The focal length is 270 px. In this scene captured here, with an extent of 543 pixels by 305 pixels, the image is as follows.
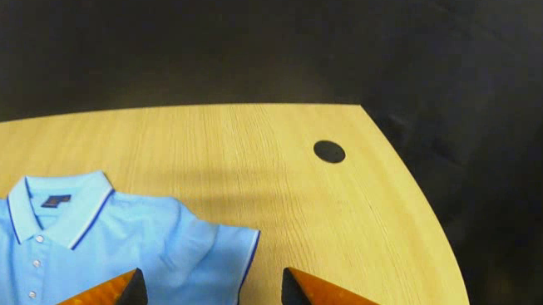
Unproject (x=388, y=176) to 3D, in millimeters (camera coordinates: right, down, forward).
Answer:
(182, 39, 381)

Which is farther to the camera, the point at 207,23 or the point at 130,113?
the point at 130,113

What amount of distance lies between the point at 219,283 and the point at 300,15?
39.0 centimetres

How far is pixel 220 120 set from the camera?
17.02 inches

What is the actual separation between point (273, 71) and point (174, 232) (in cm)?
31.4

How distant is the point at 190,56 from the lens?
362 mm

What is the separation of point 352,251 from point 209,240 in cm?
15.9

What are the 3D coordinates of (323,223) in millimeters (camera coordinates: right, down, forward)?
(63, 93, 300)

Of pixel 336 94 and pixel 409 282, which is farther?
pixel 336 94

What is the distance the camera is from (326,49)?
1.291ft

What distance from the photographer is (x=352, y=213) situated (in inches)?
12.51

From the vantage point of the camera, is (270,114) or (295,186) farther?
(270,114)

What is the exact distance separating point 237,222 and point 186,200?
0.223 ft

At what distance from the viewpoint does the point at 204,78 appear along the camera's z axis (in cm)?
40.5

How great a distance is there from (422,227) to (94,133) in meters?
0.526

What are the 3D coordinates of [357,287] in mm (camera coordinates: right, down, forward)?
(100, 156, 239)

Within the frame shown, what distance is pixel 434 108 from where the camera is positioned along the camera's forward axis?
47.8cm

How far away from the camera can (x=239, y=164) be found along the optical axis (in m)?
0.358

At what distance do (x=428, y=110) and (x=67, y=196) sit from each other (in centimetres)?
65.3

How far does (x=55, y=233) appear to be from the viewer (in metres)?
0.210

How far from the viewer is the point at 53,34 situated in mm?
254
